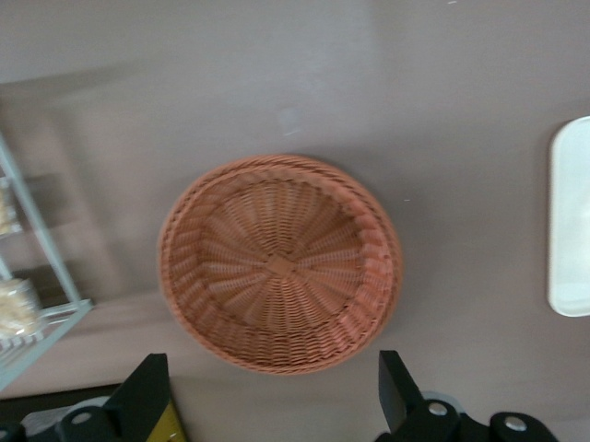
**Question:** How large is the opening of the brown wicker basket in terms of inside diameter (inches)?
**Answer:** 10.8 inches

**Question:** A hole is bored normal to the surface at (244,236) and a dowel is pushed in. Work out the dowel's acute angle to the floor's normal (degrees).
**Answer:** 2°

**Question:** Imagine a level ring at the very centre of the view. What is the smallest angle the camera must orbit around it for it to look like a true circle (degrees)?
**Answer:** 18°

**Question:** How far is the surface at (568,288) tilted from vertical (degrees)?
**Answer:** 89°

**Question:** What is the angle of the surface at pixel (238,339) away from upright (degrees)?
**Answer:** 31°

